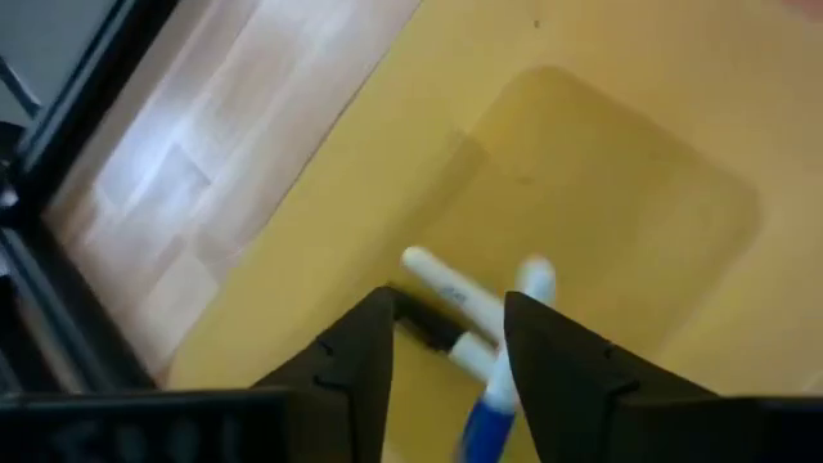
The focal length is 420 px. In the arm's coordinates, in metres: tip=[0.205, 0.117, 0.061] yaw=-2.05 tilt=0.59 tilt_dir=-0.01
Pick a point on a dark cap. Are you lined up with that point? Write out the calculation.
Dark cap: at (432, 323)
Going straight down, the gripper lands at: (483, 308)
Error right in the picture ≈ -0.021 m
Error up in the picture ≈ -0.007 m
Picture right, in the arm's axes = (cos(yaw), sin(yaw)) = (cos(-2.05), sin(-2.05)) = (-0.461, -0.887)
Picture up, in the arm's axes = (-sin(yaw), cos(yaw)) = (0.887, -0.461)
Move = error right × picture right + error up × picture up = -0.021 × (-0.461, -0.887) + (-0.007) × (0.887, -0.461) = (0.003, 0.022) m
Target = tip + move = (0.205, 0.117) + (0.003, 0.022) = (0.208, 0.139) m
Length of the move = √(0.003² + 0.022²) = 0.022 m
Lined up (within 0.02 m)? 0.022 ≥ 0.02, so no
